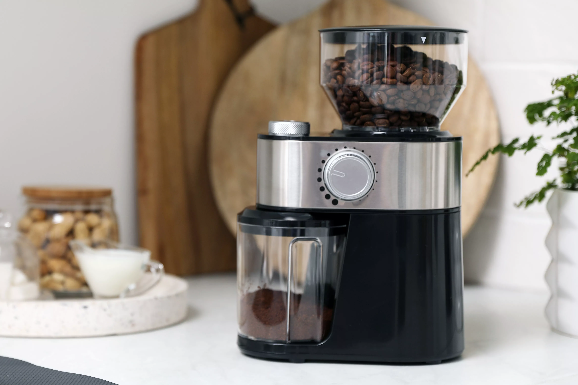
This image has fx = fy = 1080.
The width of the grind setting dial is 4.1cm.
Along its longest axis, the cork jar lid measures 8.8cm.
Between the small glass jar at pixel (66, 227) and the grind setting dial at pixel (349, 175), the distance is 33.7cm.
